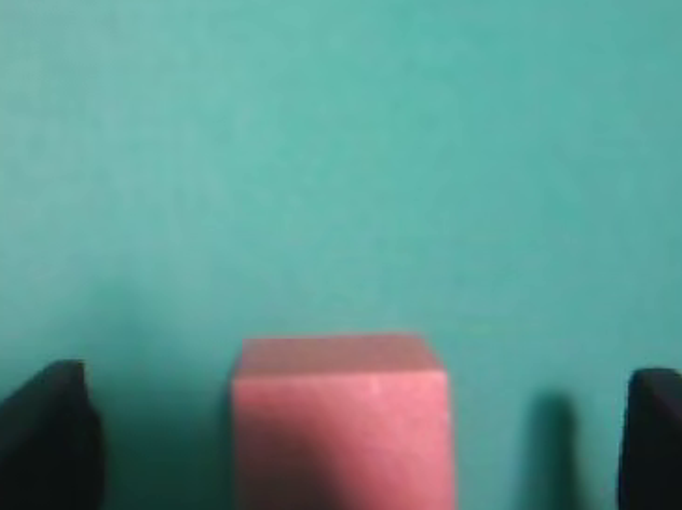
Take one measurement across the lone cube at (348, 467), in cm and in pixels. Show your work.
True span ≈ 3.0 cm
Opposite edges: (235, 473), (453, 462)
Apparent span = √((453 - 235)² + (473 - 462)²) = 218 px
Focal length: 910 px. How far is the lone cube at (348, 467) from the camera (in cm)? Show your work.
Depth = focal length × true span / apparent span = 910 × 3.0 / 218 = 12.5 cm
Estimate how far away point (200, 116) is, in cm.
15.1
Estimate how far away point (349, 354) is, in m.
0.137
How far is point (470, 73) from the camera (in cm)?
15.4
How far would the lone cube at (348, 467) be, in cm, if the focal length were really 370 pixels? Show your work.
Depth = focal length × true span / apparent span = 370 × 3.0 / 218 = 5.1 cm
